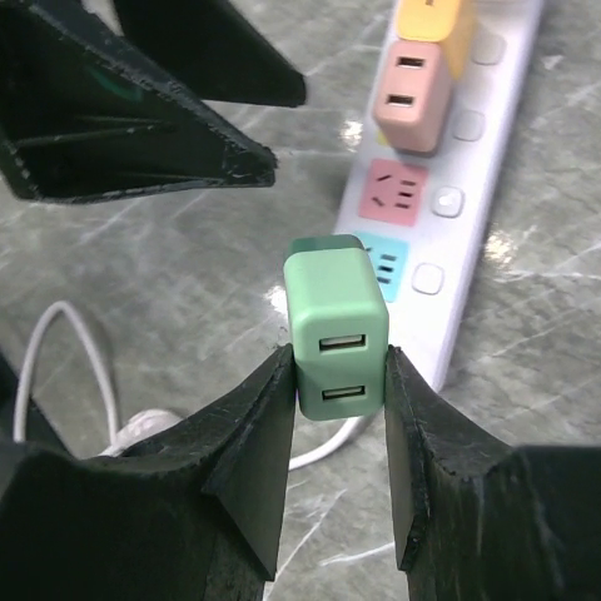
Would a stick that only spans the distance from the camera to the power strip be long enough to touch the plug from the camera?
Yes

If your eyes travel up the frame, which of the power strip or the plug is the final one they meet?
The power strip

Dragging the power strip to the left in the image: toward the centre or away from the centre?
Toward the centre

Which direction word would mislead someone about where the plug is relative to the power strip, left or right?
Right

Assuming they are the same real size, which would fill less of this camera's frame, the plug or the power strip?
The power strip

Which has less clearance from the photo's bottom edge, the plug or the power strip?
The plug

